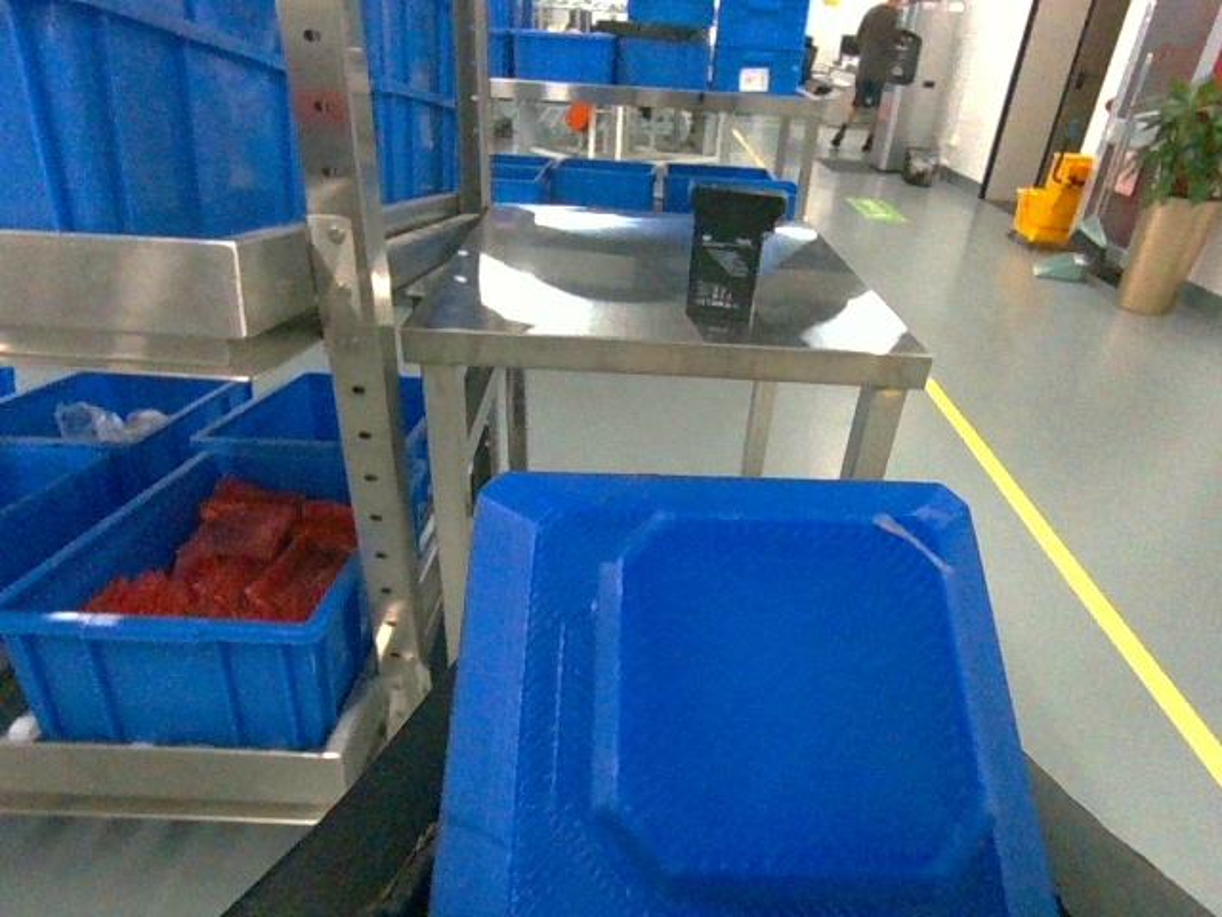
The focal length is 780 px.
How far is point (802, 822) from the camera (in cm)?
6.1
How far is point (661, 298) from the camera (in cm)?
91.9
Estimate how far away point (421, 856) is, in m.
0.06
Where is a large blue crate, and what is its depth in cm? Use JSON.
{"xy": [732, 698], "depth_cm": 6.3}
